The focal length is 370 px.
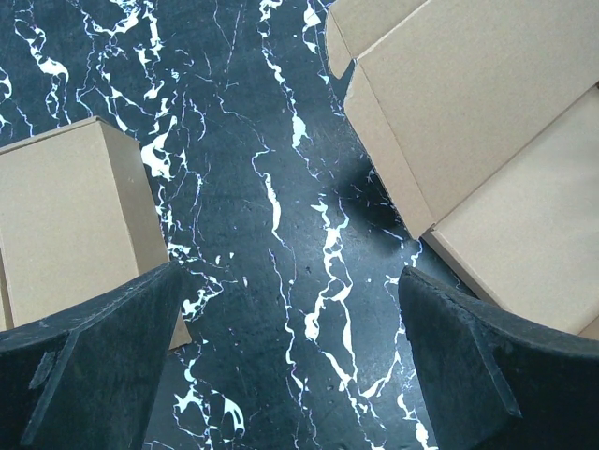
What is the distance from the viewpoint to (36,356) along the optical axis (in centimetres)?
6.6

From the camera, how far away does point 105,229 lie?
25.7 cm

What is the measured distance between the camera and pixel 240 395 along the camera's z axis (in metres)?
0.280

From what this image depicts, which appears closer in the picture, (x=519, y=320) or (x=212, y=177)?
(x=519, y=320)

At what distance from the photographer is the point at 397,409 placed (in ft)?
0.891

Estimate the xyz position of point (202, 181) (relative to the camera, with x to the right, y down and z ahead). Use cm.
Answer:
(-7.6, -3.9, 31.1)

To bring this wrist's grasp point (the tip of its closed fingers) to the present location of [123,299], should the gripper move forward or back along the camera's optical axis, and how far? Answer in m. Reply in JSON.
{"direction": "back", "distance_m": 0.047}

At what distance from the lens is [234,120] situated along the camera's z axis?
319mm

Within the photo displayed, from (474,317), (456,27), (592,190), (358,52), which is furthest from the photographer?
(592,190)

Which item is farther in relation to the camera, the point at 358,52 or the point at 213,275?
the point at 213,275

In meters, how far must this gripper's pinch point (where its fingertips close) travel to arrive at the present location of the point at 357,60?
0.121

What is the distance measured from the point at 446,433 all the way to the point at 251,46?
0.328 m

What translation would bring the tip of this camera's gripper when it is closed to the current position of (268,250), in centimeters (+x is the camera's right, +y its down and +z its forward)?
(-1.8, 0.0, 14.8)

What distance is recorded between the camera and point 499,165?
0.265 metres

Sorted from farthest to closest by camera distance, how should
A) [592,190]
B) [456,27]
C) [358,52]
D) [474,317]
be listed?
1. [592,190]
2. [456,27]
3. [358,52]
4. [474,317]

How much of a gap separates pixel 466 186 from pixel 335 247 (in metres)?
0.106

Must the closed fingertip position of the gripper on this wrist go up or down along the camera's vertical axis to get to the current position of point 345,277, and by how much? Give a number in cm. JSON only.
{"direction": "down", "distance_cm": 2.1}

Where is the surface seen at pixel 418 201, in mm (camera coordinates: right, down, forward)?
(84, -17, 243)

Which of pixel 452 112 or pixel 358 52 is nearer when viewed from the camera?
pixel 358 52

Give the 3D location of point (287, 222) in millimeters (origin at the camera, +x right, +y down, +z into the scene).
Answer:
(-4, -4, 300)

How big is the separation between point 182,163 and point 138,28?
143 millimetres

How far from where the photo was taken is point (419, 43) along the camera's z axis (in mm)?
207

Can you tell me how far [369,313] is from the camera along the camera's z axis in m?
0.284

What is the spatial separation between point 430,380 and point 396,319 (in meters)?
0.174

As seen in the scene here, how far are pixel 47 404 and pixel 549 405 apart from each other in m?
0.091

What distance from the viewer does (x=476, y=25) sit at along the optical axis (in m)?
0.218

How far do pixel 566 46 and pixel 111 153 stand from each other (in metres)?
0.331
